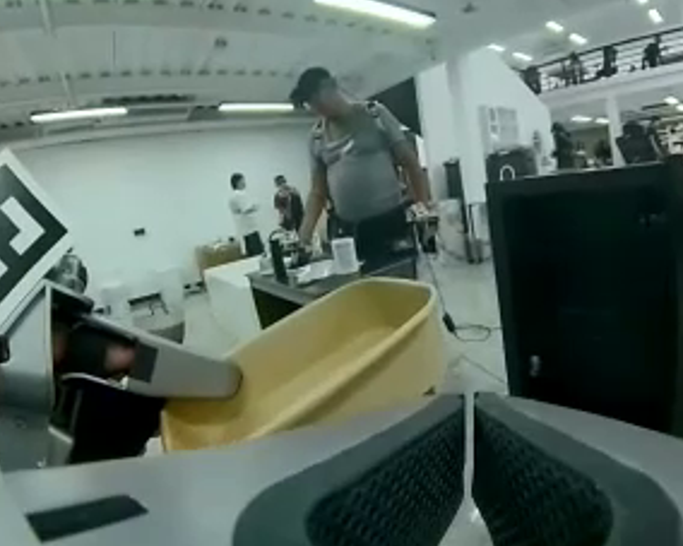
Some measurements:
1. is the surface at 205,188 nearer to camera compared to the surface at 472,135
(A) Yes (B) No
(B)
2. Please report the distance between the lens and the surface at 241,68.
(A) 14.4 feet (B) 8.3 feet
(A)
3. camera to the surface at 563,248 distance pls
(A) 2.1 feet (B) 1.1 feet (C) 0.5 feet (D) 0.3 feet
(A)
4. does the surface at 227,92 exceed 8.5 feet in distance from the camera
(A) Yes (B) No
(A)
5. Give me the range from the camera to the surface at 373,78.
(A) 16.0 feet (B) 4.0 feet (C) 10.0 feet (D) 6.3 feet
(A)
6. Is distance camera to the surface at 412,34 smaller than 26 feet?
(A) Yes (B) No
(A)
